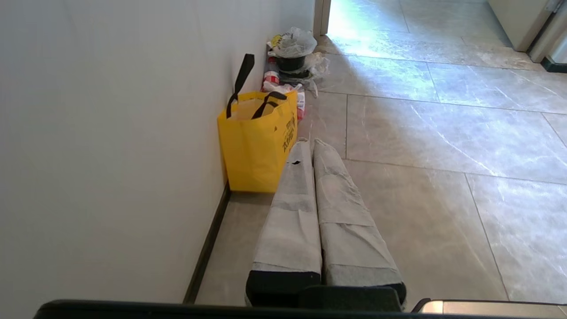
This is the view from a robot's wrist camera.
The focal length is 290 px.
<question>What distance is point (436, 247) from the camera at, in metres? A rough figure will do.</question>
<answer>0.80m</answer>
<question>How distant is point (257, 60) from point (527, 105), in metres? A rough figure will do.</question>
<answer>1.19m</answer>
<question>Which has the larger depth value, point (257, 60) or point (157, 278)?</question>
<answer>point (257, 60)</answer>
<question>closer one? point (102, 117) / point (273, 77)</question>
<answer>point (102, 117)</answer>
<question>please estimate depth for point (527, 105)
(in metres) A rough figure will do.</question>
<answer>1.25m</answer>
<question>Estimate depth: point (528, 18). (in metres) A rough figure will do.</question>
<answer>1.54m</answer>
